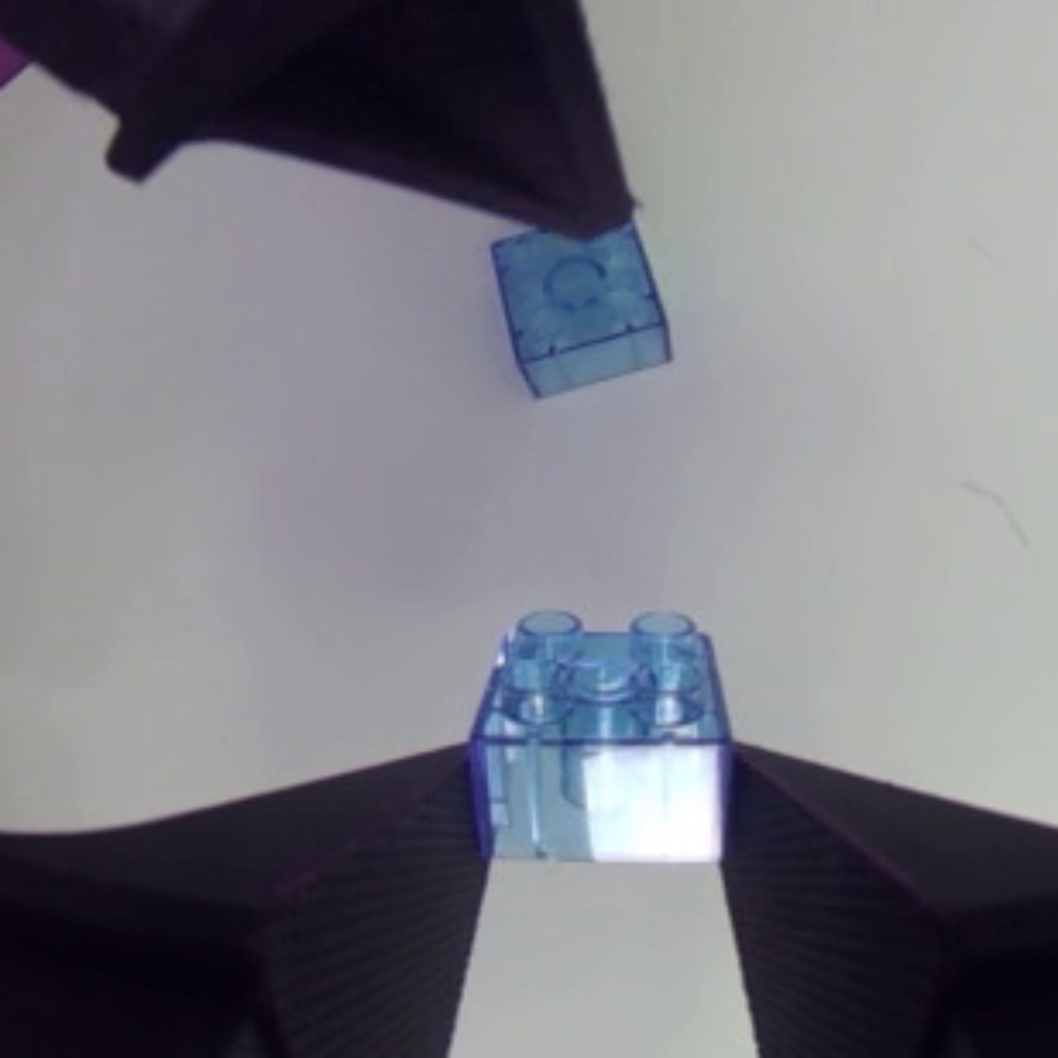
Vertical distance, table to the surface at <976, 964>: 11.7 centimeters.
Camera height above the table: 15.9 centimeters.
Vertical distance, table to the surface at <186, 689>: 0.0 centimeters.
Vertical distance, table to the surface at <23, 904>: 12.5 centimeters.
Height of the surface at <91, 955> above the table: 12.4 centimeters.
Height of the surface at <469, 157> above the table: 7.9 centimeters.
